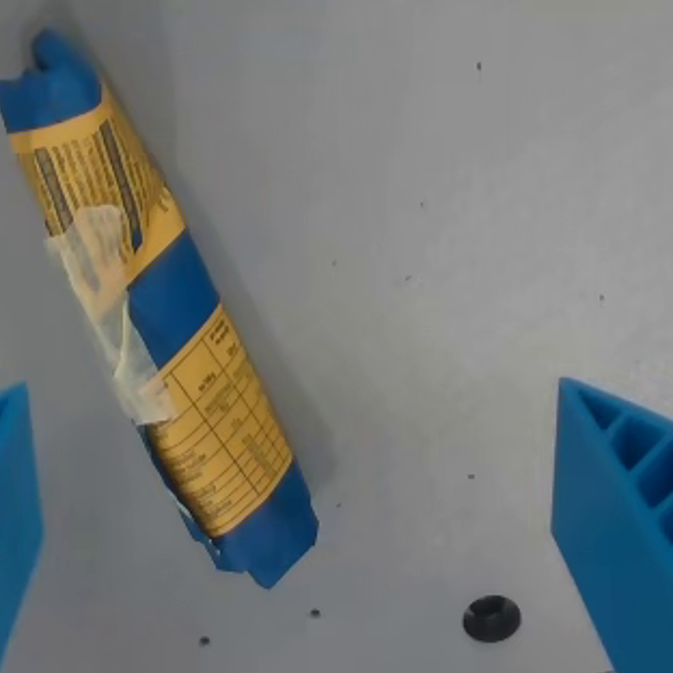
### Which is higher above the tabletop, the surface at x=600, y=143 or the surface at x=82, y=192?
the surface at x=82, y=192

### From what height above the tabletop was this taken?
33.7 cm

